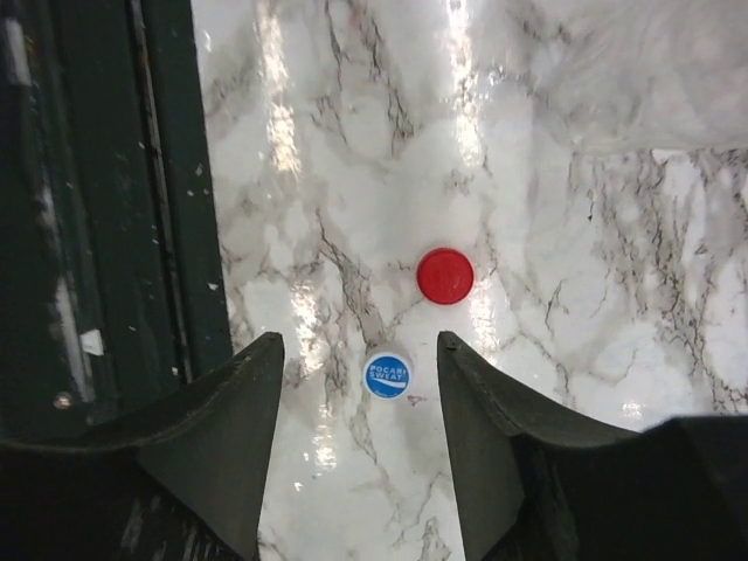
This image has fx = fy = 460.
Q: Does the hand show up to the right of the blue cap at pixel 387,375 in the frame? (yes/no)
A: no
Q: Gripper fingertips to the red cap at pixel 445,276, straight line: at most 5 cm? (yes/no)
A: no
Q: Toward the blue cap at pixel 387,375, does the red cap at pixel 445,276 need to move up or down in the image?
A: down
